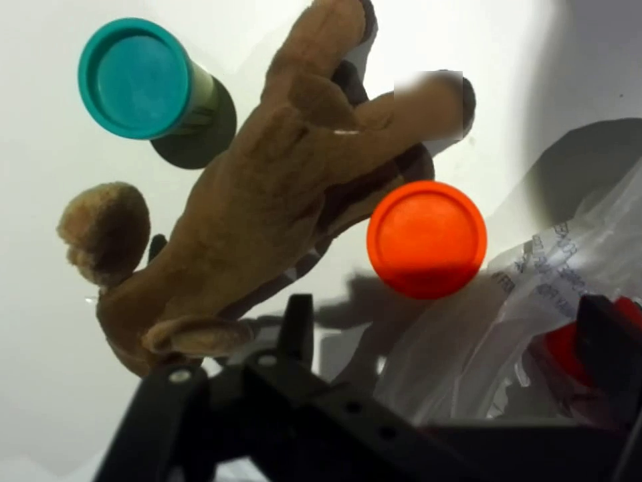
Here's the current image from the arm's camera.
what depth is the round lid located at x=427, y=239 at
20.6 cm

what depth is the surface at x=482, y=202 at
25.5 cm

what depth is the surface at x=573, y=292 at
20.6 cm

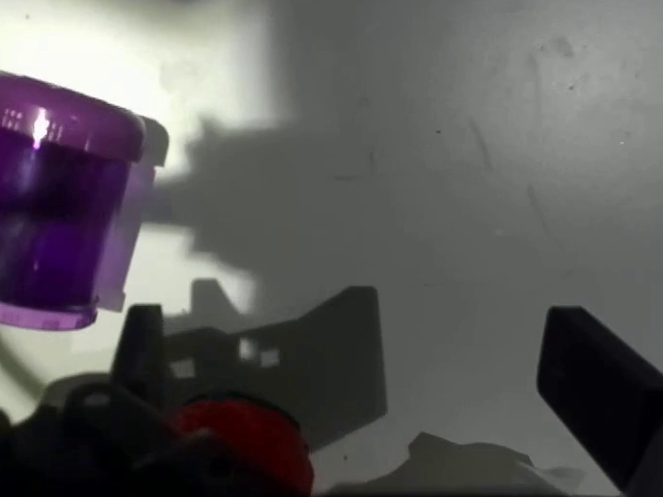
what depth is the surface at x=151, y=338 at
13.6 cm

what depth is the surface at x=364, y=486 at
23.5 cm

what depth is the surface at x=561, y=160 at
22.7 cm

